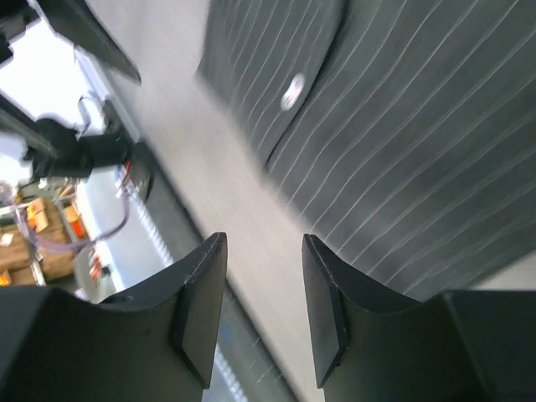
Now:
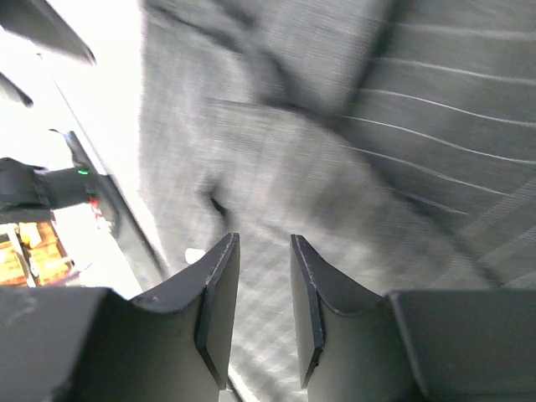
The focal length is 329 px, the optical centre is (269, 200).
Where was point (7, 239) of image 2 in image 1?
[13, 222]
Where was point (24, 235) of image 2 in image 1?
[32, 220]
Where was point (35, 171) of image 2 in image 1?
[74, 134]
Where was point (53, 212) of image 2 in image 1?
[89, 174]
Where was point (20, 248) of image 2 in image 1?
[27, 231]
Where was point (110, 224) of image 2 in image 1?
[139, 186]
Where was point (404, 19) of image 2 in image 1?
out of view
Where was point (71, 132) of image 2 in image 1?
[108, 102]
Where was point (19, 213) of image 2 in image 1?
[60, 171]
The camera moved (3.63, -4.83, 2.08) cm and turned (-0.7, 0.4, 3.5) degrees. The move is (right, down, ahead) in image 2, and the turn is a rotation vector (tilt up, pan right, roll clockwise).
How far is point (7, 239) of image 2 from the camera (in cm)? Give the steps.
Match in image 1: (13, 222)
Lens distortion: small
Corrected for the turn = (13, 222) rotated by (0.7, -0.4, -3.5) degrees = (11, 234)
Disparity in y = 234 - 239 = -5 px, too small to triangulate
Depth by eye ~ 287.0 cm
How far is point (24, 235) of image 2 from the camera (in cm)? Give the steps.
Match in image 1: (32, 220)
Lens distortion: small
Corrected for the turn = (32, 220) rotated by (0.7, -0.4, -3.5) degrees = (30, 231)
Disparity in x = 30 - 24 = 6 px, too small to triangulate
Depth by eye ~ 291.5 cm
